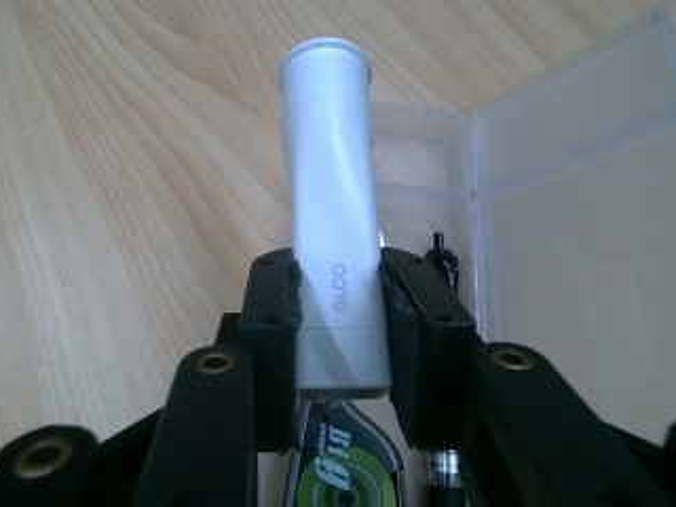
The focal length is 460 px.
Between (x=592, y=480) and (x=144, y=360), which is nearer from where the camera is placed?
(x=592, y=480)

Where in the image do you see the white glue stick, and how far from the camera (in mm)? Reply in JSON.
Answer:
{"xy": [332, 199], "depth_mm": 89}

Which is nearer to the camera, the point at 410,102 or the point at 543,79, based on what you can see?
the point at 543,79

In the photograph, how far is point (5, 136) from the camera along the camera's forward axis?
0.198m

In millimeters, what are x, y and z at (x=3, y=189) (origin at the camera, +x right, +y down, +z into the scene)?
(-146, -28, 188)

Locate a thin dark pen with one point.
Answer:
(438, 258)

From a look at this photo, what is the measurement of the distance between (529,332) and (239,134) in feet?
0.494

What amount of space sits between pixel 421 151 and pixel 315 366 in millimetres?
162

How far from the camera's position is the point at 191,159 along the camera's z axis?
204mm

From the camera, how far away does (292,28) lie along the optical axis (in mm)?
245

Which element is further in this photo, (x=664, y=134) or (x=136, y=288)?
(x=136, y=288)

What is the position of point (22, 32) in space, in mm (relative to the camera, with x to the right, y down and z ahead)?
(-164, -115, 224)

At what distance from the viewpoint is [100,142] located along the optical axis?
0.665 feet

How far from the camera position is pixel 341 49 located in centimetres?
9.8

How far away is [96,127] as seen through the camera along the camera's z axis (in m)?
0.206

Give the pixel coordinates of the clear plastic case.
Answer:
(581,212)

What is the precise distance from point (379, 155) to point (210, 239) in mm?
87

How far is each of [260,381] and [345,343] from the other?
0.72 inches

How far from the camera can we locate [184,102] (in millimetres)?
217

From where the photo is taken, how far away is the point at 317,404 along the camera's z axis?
151mm
